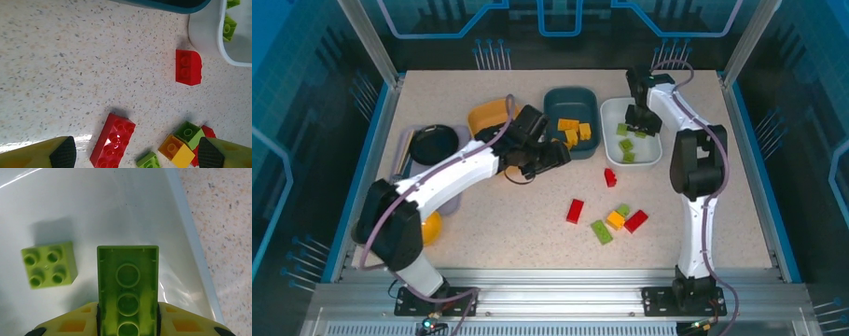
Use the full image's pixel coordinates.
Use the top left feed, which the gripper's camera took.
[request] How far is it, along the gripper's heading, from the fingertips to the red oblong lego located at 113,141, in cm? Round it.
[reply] About 10 cm.
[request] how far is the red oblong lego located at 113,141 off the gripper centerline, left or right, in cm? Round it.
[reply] Just about 3 cm left.
